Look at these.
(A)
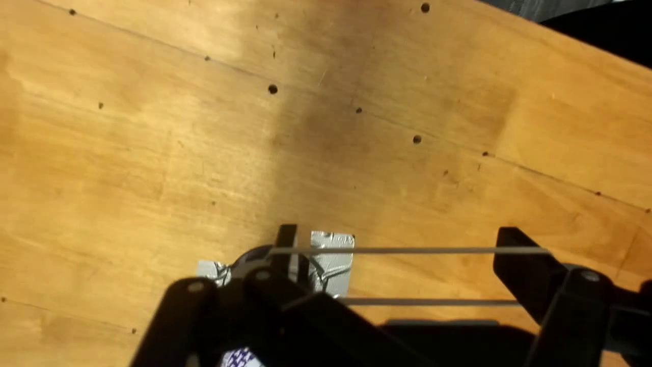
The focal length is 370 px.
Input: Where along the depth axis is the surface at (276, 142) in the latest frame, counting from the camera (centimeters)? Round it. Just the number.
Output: 38
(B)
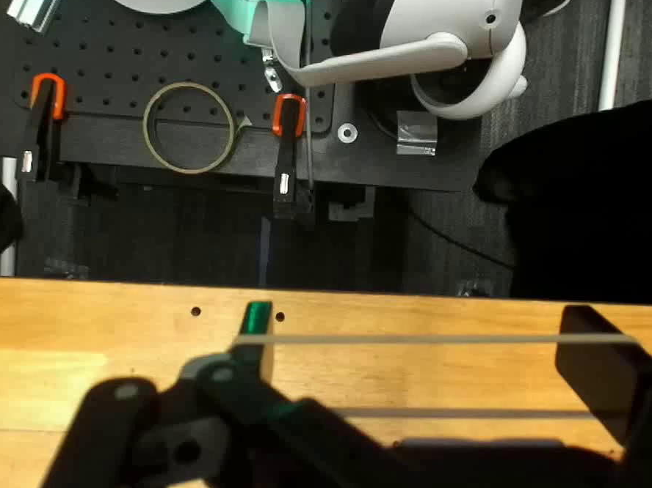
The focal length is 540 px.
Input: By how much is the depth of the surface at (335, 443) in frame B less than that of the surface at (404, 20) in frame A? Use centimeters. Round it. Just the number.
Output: 28
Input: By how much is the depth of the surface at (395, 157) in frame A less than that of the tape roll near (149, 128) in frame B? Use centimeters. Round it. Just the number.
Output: 16
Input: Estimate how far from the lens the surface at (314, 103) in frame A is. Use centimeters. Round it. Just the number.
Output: 38
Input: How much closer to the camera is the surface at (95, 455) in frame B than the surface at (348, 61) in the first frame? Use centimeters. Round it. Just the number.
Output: 28
